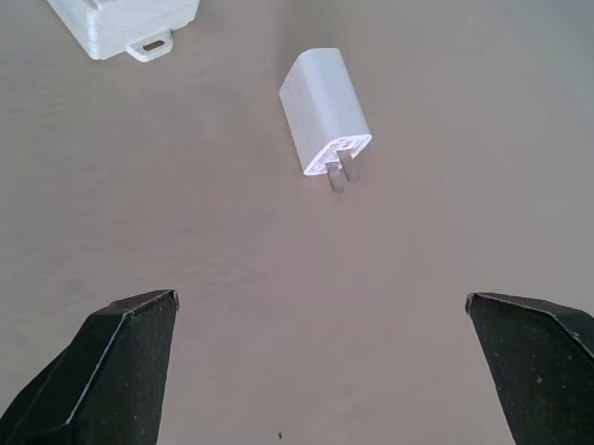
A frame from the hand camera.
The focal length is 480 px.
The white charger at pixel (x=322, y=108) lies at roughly 22.2 cm from the camera.
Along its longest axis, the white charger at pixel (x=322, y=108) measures 6.6 cm.
